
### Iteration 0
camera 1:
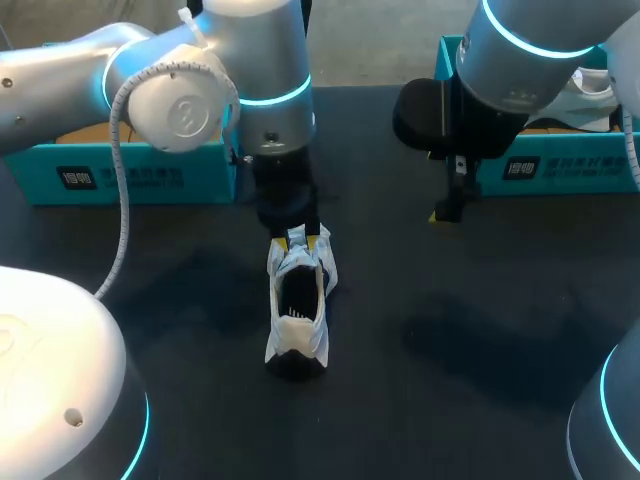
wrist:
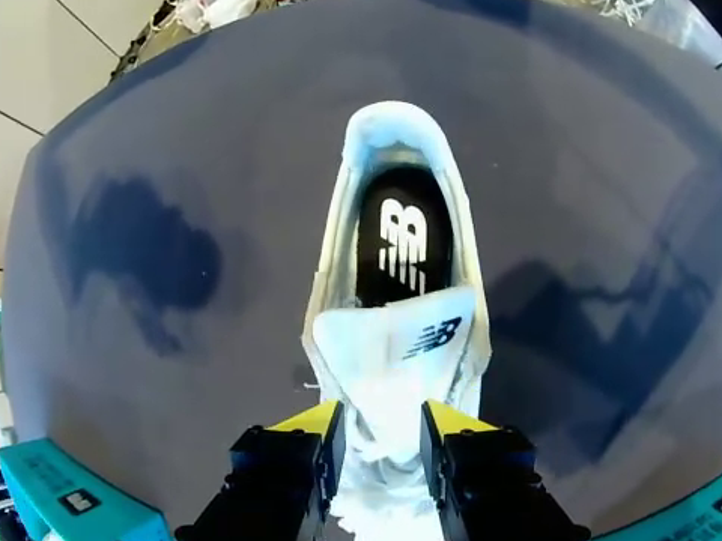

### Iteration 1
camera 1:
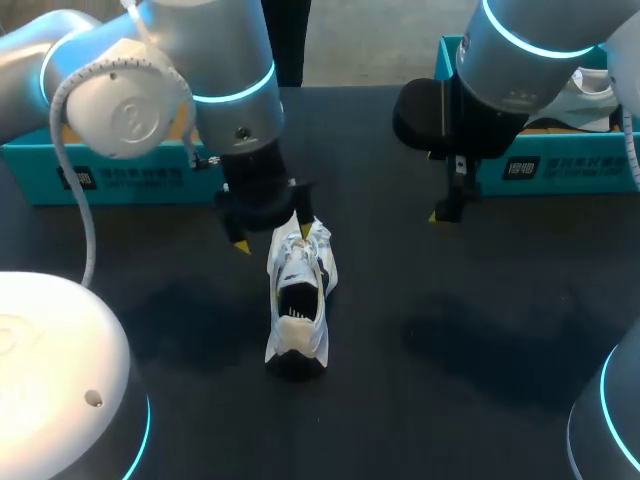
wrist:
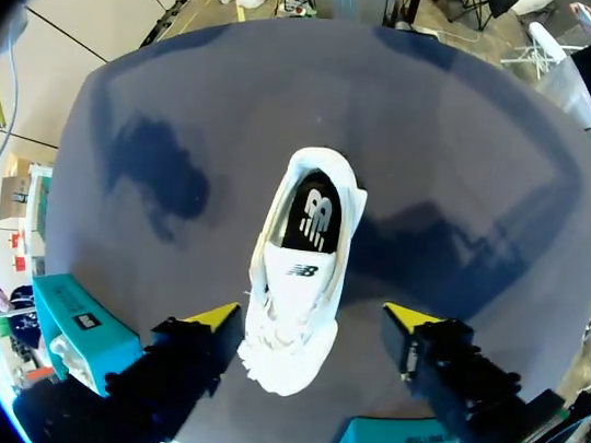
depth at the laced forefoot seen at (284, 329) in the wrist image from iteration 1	7.9 inches.
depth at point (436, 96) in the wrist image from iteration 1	10.1 inches.
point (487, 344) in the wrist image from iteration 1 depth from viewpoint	8.8 inches.
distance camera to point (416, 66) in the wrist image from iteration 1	10.3 inches.
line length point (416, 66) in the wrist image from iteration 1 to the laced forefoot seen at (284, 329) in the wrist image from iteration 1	15.7 inches.
